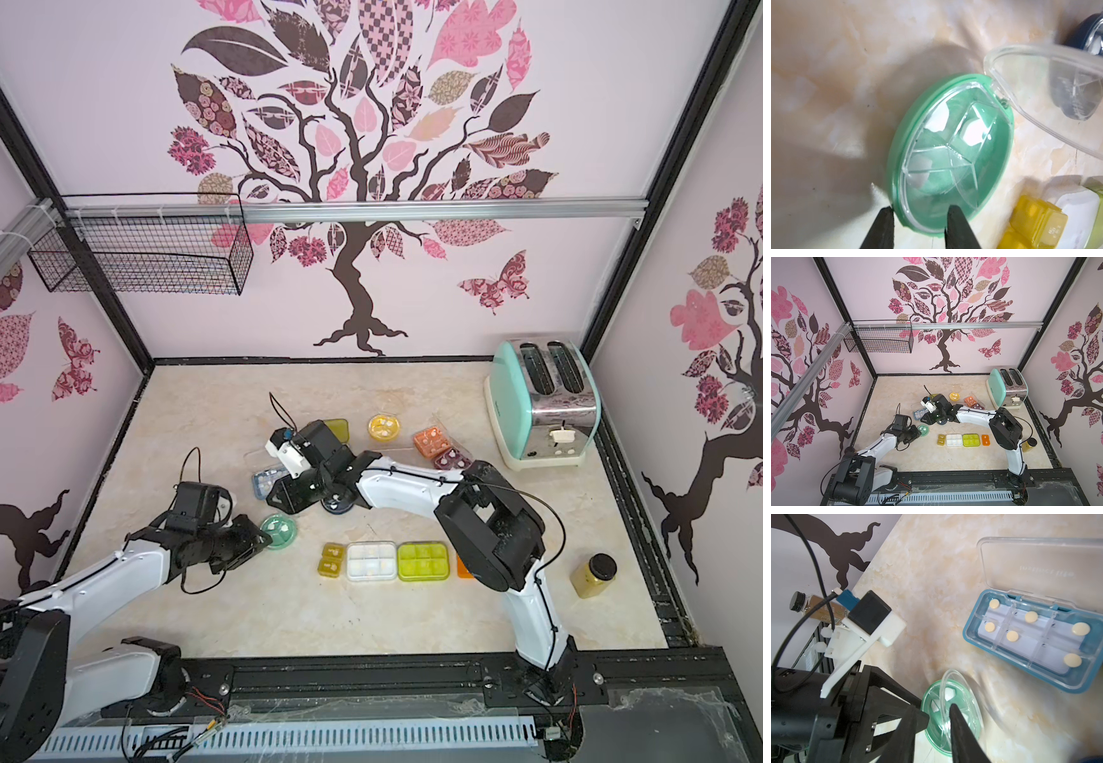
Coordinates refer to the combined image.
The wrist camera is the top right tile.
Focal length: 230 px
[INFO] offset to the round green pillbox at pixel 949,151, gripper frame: right 1.5 cm, up 1.7 cm and forward 2.3 cm
